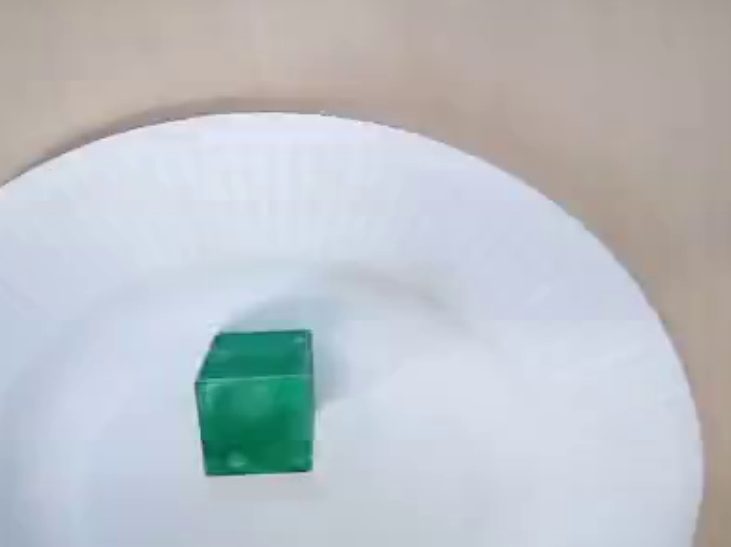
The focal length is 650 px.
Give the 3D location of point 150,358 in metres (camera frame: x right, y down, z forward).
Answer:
(-0.045, 0.018, 0.132)

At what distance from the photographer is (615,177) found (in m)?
0.139

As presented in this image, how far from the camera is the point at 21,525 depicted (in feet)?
0.457

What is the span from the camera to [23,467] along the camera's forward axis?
5.30 inches

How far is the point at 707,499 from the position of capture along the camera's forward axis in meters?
0.173

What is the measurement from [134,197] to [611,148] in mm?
91

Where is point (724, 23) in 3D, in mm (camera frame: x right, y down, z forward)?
(63, -44, 132)

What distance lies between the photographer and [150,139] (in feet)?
0.355

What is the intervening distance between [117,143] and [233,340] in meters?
0.044

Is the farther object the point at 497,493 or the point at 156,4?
the point at 497,493

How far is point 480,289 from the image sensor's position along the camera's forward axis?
0.440 feet

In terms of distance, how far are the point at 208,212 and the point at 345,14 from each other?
1.67 inches

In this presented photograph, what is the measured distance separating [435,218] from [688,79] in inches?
2.07

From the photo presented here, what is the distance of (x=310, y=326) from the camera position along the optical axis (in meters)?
0.136

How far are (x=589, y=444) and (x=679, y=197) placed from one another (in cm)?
5.4

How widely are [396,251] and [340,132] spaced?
27 millimetres

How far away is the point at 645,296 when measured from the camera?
150 millimetres

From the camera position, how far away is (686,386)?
0.485ft

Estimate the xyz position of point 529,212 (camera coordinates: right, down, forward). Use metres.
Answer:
(0.029, -0.011, 0.127)
